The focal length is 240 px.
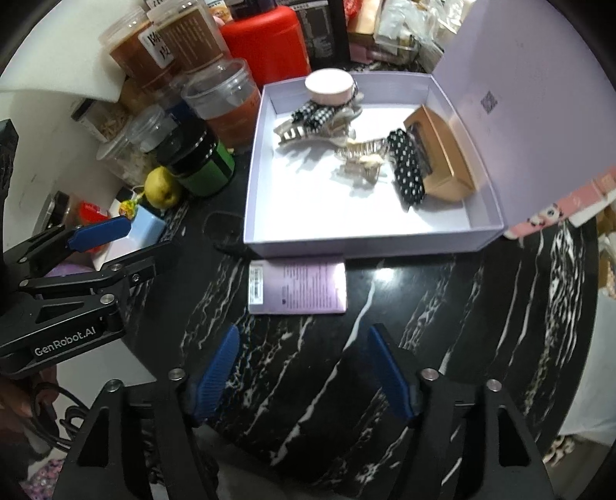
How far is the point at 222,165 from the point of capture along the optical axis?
254mm

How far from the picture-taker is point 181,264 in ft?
0.867

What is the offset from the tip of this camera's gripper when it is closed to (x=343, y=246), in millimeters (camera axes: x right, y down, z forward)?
(32, -49, 64)

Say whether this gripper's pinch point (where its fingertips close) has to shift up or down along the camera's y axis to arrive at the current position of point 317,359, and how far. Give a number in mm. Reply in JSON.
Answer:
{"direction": "down", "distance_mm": 53}

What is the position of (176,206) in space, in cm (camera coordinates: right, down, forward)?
(-17.9, -7.8, 29.2)

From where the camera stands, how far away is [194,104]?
20.3 cm

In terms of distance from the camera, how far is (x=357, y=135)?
0.260m

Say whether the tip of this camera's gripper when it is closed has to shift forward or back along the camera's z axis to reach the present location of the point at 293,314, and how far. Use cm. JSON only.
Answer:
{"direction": "forward", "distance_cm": 7.9}

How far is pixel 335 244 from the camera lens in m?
0.188

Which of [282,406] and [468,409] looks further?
[282,406]

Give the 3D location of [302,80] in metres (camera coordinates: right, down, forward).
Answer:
(-0.002, -0.229, 0.237)

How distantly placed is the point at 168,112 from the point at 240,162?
0.125 meters

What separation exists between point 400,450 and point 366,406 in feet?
0.222

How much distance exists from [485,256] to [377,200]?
0.133 metres

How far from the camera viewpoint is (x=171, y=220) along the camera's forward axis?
287mm

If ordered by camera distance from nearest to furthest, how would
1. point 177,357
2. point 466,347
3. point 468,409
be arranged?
point 468,409 < point 466,347 < point 177,357

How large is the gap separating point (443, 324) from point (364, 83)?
0.297m

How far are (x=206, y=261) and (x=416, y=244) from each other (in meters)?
0.220

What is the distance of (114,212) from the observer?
285 mm

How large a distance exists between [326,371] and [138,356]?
9.93 inches

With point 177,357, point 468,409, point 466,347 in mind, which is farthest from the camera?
point 177,357

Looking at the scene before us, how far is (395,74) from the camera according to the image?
214 mm

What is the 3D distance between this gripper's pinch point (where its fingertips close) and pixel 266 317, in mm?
107

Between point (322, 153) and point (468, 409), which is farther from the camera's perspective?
point (322, 153)

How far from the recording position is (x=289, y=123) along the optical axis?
0.238 m

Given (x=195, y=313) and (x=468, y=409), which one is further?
(x=195, y=313)

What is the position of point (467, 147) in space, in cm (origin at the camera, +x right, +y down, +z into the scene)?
(16.8, -11.8, 18.1)
